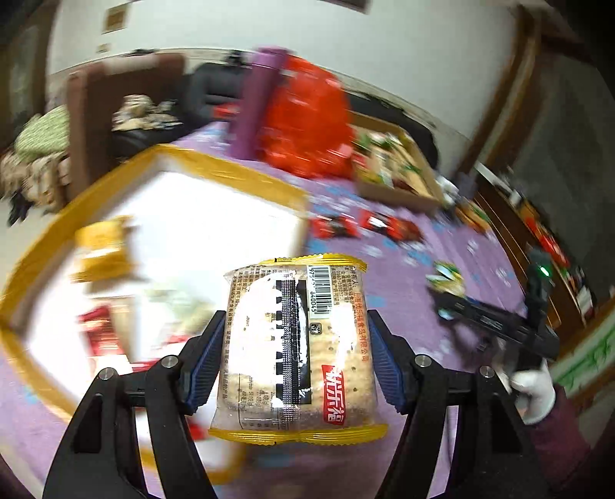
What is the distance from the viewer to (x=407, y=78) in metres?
1.240

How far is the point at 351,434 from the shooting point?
0.066 metres

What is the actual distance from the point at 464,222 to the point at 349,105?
46.02 inches

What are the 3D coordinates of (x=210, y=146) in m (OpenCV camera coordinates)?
(-0.163, -0.201, 0.398)

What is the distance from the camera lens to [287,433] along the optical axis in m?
0.069

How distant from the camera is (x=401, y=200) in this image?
0.414 meters

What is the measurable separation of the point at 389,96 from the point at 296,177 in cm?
155.9

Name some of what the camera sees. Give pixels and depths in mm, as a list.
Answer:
- yellow box (230, 172): 298 mm
- cracker packet (296, 345): 90 mm

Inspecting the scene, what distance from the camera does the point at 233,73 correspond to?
1175 millimetres

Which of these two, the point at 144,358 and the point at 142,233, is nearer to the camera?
the point at 144,358

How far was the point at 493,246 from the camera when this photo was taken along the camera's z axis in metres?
0.486

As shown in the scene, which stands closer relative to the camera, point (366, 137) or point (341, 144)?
point (341, 144)

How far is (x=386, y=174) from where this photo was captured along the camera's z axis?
43.1 centimetres

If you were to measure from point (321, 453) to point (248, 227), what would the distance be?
9.69 inches

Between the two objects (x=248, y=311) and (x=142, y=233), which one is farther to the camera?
(x=142, y=233)

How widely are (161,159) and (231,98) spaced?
4.258 ft

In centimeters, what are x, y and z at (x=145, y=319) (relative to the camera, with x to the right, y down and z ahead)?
(-12.3, 5.6, 16.0)

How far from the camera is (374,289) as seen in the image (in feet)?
0.889
